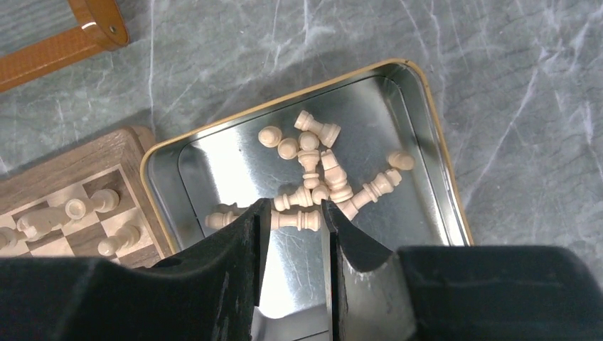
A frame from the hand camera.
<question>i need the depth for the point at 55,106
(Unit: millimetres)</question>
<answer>244 mm.</answer>
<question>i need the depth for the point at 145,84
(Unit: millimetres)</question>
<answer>239 mm.</answer>
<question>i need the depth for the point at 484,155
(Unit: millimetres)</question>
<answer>237 mm.</answer>
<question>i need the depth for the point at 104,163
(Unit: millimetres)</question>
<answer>222 mm.</answer>
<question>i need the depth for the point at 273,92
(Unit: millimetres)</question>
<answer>237 mm.</answer>
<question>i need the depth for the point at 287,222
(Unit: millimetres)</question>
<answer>230 mm.</answer>
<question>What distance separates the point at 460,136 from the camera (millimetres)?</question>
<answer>236 mm.</answer>
